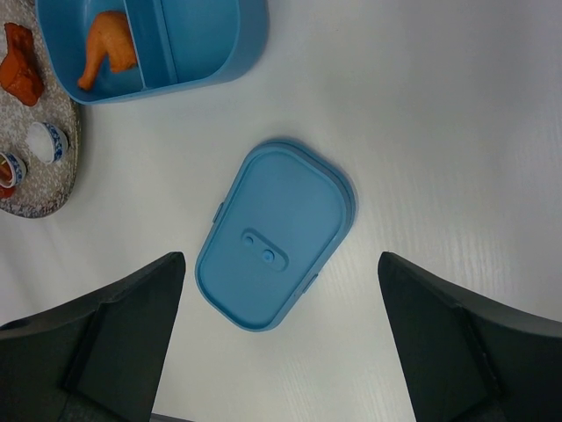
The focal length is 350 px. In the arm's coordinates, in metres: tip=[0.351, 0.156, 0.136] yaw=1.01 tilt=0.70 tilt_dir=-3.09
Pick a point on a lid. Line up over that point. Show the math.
Lid: at (285, 214)
Going straight down, the gripper lands at: (354, 195)
Error right in the picture ≈ -0.054 m
Error up in the picture ≈ -0.021 m
Picture right, in the arm's axes = (cos(yaw), sin(yaw)) = (cos(1.01), sin(1.01)) = (0.532, 0.847)
Picture up, in the arm's axes = (-sin(yaw), cos(yaw)) = (-0.847, 0.532)
Move = error right · picture right + error up · picture up = -0.054 · (0.532, 0.847) + (-0.021) · (-0.847, 0.532) = (-0.011, -0.057) m
Goal = tip + move = (0.351, 0.156) + (-0.011, -0.057) = (0.340, 0.099) m
Distance to move = √((-0.011)² + (-0.057)²) = 0.058 m
Lined up already (within 0.02 m)? 0.058 ≥ 0.02, so no
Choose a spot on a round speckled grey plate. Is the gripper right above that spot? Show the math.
Round speckled grey plate: at (44, 192)
Going straight down, the gripper lands at: (354, 195)
Error right in the picture ≈ -0.368 m
Error up in the picture ≈ -0.033 m
Picture right, in the arm's axes = (cos(yaw), sin(yaw)) = (cos(1.01), sin(1.01)) = (0.532, 0.847)
Picture up, in the arm's axes = (-sin(yaw), cos(yaw)) = (-0.847, 0.532)
Move = error right · picture right + error up · picture up = -0.368 · (0.532, 0.847) + (-0.033) · (-0.847, 0.532) = (-0.168, -0.329) m
Goal = tip + move = (0.351, 0.156) + (-0.168, -0.329) = (0.183, -0.173) m
Distance to move = √((-0.168)² + (-0.329)²) = 0.369 m
Lined up (within 0.02 m)? 0.369 ≥ 0.02, so no
